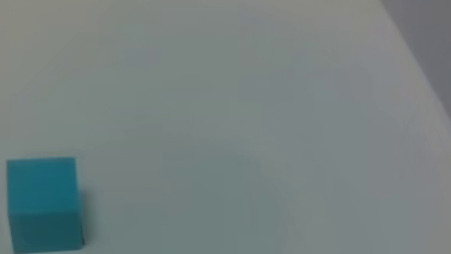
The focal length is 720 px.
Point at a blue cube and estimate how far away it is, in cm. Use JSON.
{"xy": [44, 198], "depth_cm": 41.4}
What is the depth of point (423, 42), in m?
0.604
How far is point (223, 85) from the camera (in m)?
0.551
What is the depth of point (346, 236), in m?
0.469
